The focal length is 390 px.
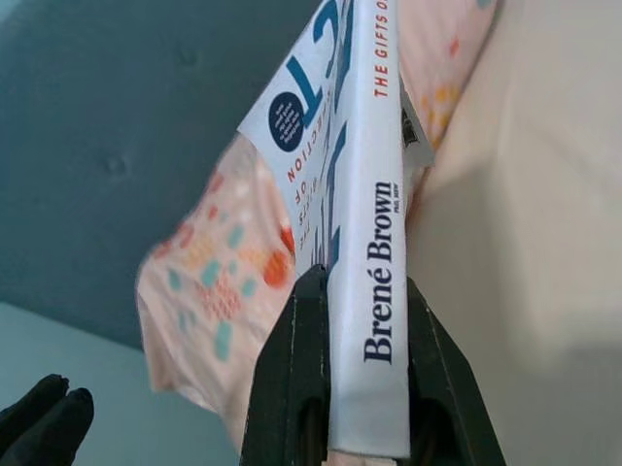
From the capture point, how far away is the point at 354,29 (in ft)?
0.363

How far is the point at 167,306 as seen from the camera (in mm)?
466

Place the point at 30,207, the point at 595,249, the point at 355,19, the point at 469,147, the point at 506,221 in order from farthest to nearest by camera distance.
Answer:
1. the point at 30,207
2. the point at 469,147
3. the point at 506,221
4. the point at 595,249
5. the point at 355,19

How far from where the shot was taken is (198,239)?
46.2cm

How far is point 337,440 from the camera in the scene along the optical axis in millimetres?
64

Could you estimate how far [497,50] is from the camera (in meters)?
0.452

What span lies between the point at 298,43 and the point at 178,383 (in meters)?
0.519

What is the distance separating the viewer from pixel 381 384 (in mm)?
67

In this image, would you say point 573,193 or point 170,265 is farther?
point 170,265

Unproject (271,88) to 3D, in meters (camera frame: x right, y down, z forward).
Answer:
(-0.022, -0.077, 0.217)

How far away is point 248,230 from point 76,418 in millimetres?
244

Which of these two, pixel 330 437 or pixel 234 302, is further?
pixel 234 302

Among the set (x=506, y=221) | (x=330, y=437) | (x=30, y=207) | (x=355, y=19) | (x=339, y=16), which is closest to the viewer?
(x=330, y=437)

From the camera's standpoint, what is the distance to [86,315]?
0.538m

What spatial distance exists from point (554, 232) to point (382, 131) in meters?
0.264

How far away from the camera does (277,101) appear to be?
216mm

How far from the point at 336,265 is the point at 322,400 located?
2.6 centimetres

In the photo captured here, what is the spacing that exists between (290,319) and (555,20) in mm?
473

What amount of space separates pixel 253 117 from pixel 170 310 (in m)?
0.311

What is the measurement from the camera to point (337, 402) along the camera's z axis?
0.066 m

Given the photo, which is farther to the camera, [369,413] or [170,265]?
[170,265]

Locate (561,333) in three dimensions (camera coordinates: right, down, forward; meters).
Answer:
(0.166, 0.070, 0.261)

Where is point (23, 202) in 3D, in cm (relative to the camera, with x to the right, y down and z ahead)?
(-37.0, -3.3, 50.5)
